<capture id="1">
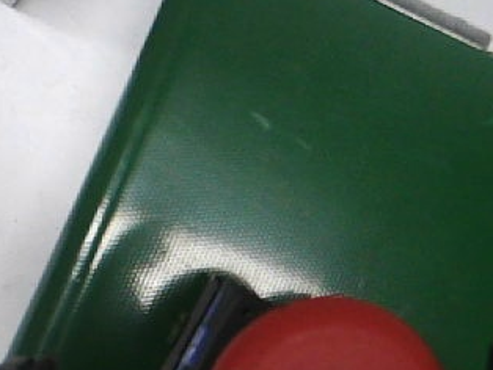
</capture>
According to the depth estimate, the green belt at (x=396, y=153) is 191mm from the camera.
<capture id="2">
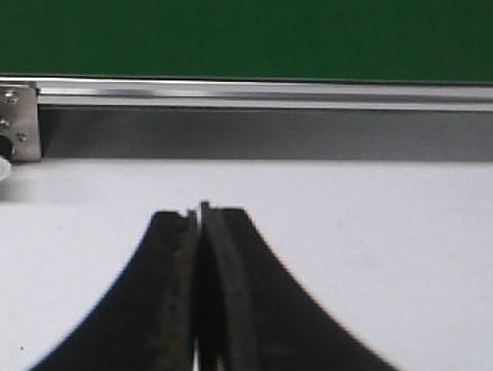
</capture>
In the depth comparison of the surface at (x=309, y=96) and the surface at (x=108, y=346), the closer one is the surface at (x=108, y=346).
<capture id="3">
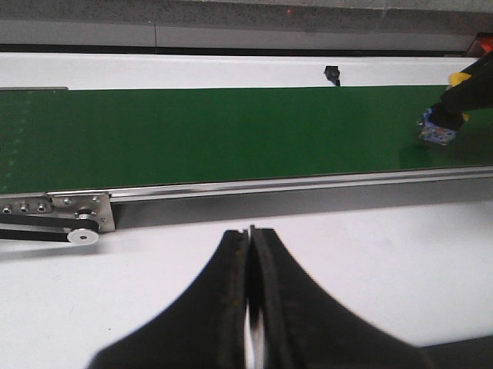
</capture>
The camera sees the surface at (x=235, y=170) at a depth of 389mm.
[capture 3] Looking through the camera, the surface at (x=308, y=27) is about 626mm away.
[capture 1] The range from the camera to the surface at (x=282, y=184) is 186mm.
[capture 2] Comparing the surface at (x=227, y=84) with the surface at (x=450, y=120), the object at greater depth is the surface at (x=450, y=120).
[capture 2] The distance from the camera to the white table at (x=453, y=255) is 400mm.
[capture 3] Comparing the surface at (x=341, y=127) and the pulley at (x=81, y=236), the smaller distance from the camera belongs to the pulley at (x=81, y=236).
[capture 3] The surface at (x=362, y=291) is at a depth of 394mm.
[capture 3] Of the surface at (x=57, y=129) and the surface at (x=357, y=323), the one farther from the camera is the surface at (x=57, y=129).
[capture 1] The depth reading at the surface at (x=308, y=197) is 187mm.
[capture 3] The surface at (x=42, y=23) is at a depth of 563mm.
